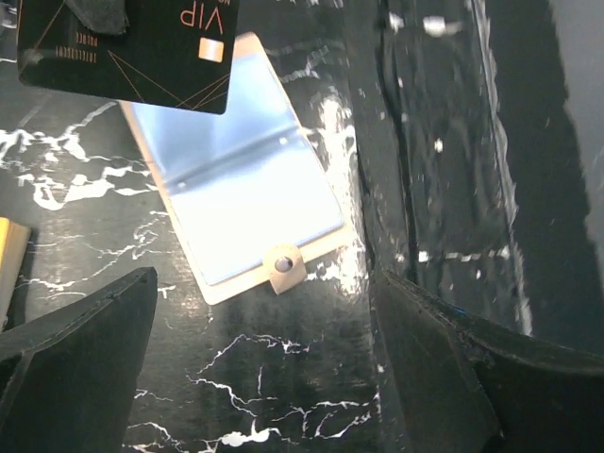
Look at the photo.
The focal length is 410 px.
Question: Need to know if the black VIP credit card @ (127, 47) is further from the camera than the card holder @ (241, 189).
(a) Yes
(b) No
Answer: b

